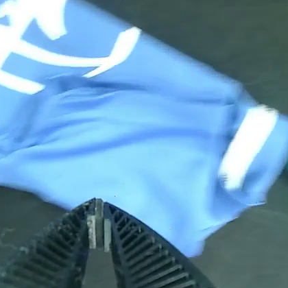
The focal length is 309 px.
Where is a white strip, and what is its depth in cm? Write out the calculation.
Position in the image: (245, 146)
Edge pixels: (232, 139), (257, 153)
Apparent size = √((257 - 232)² + (153 - 139)²) = 29 px
Real size ≈ 1.9 cm
Depth = focal length · real size / apparent size = 309 · 1.9 / 29 = 20.2 cm
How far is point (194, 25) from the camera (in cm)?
18.1
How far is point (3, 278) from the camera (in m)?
0.085
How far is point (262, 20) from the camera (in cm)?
18.0
